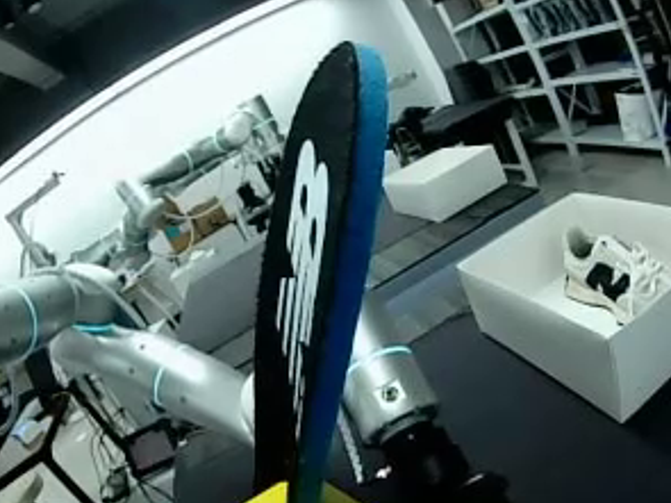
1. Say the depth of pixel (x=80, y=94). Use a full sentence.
By my estimate, pixel (x=80, y=94) is 4.11 m from the camera.
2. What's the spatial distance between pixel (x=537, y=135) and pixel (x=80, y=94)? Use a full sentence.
The real-world distance between pixel (x=537, y=135) and pixel (x=80, y=94) is approximately 4.52 m.
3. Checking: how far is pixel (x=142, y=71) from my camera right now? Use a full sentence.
Pixel (x=142, y=71) has a depth from the camera of 4.16 m.
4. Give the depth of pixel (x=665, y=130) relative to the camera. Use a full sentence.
Seen from the camera, pixel (x=665, y=130) lies at a depth of 2.71 m.
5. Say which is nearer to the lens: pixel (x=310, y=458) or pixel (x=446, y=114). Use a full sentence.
Checking pixel (x=310, y=458) against pixel (x=446, y=114), the one with less depth is pixel (x=310, y=458).
